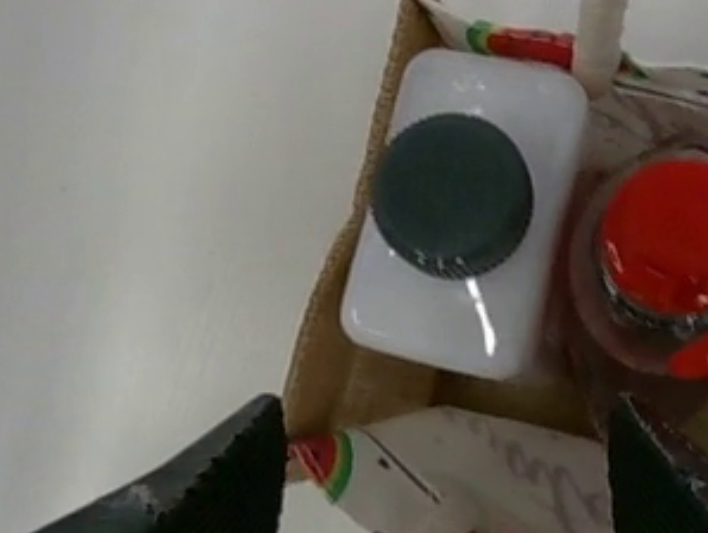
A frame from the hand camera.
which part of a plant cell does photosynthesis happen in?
the chloroplast
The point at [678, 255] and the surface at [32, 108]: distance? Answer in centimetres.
35.3 centimeters
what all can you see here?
a cardboard box with a white bottle with a dark cap, a clear container with a red top and some printed wrapping, plus black gripper fingers and a pale surface.
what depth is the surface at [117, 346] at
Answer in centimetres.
41.0 centimeters
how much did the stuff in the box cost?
can't tell, since no price shows in the photo.
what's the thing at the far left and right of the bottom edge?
the gripper's black fingers
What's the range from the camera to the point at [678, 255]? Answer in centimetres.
15.6 centimeters
